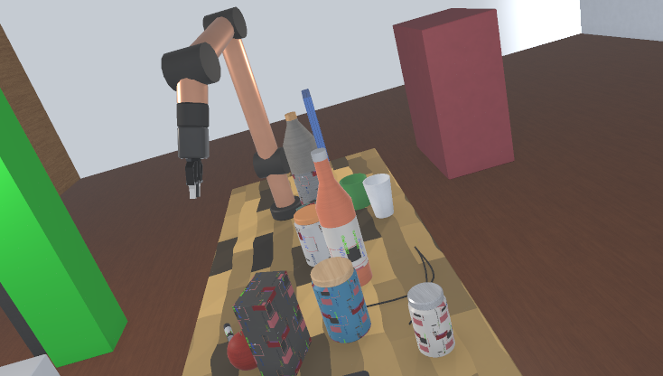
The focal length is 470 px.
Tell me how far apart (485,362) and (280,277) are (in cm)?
35.4

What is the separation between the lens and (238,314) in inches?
29.89

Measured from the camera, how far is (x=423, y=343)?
0.749 meters

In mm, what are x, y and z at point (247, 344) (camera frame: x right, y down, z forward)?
(-146, 274, 820)

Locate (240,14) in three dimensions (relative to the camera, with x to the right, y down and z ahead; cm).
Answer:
(-23.7, -45.2, 124.3)

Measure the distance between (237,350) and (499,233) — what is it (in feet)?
5.359

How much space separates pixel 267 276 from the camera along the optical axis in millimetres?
814

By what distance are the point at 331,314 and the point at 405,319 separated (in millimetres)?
144

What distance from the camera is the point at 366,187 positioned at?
1.223m

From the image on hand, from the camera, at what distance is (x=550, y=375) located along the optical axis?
1.392 metres

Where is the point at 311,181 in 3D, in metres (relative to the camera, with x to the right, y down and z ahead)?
(-0.055, -0.018, 1.275)

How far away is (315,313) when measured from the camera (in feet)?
3.119

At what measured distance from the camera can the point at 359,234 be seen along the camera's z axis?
3.189 ft

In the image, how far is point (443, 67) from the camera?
258.0cm

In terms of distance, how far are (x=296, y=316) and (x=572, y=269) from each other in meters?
1.381

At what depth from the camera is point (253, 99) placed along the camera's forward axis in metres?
1.288
